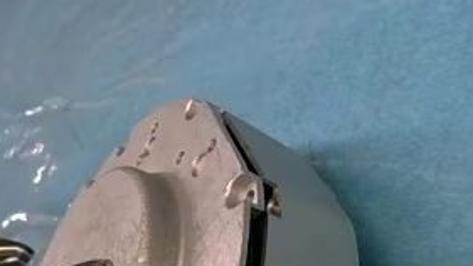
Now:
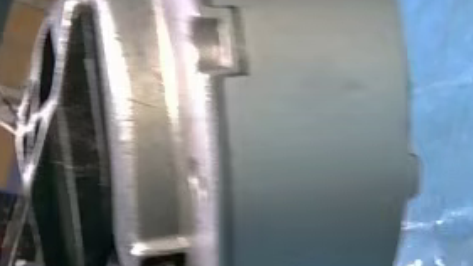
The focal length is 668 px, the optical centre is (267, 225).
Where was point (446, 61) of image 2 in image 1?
[34, 94]
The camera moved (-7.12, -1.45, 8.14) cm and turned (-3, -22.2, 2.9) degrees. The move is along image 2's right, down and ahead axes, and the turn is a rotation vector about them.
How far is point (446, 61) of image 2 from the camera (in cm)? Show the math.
In image 1: (34, 94)
Lens distortion: small
With the camera's turn undone = (34, 94) rotated by (3, 22.2, -2.9) degrees = (294, 70)
Parallax in x = 294 - 446 = -152 px
Pixels from centre = 294 - 267 = 27 px
Depth = (focal length · move right - pixels from centre · move ahead) / parallax = (668 · (-7.12) - 27 · 8.14) / (-152) = (-4756.16 - 219.78) / (-152) = -4975.94 / (-152) = 32.7 cm
